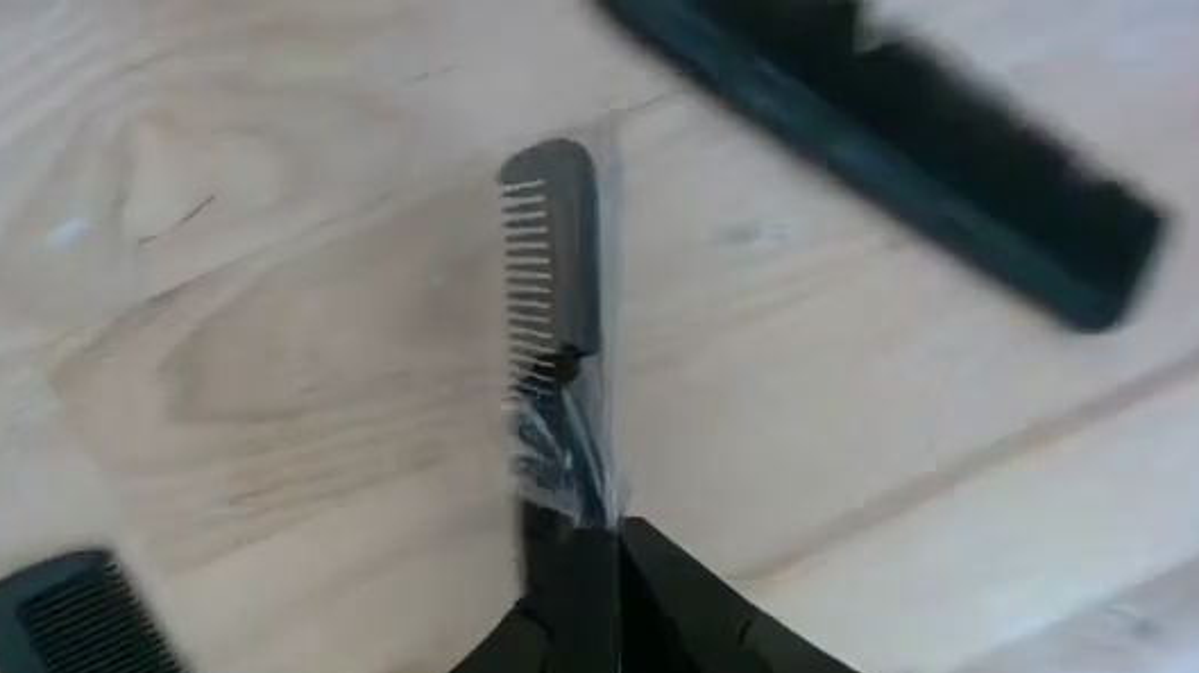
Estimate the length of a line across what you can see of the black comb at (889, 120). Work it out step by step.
Physical size ≈ 2.9 cm
Endpoints: (847, 182), (934, 55)
Size in pixels = sqrt((934 - 847)^2 + (182 - 55)^2) = 154 px
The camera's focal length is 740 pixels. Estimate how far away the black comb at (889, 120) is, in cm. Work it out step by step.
Distance = focal length * physical size / size in pixels = 740 * 2.9 / 154 = 13.9 cm
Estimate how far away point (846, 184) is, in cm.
14.5
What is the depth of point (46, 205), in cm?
12.5
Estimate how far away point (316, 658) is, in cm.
15.0
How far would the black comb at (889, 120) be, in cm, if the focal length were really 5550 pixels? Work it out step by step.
Distance = focal length * physical size / size in pixels = 5550 * 2.9 / 154 = 104.5 cm
